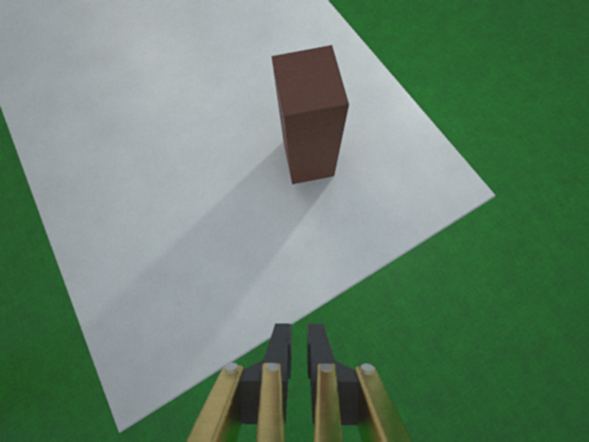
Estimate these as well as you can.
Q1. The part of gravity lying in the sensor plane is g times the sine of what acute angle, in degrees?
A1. 16

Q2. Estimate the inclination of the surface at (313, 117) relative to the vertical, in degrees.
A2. 0

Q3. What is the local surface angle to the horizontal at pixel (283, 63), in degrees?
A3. 0

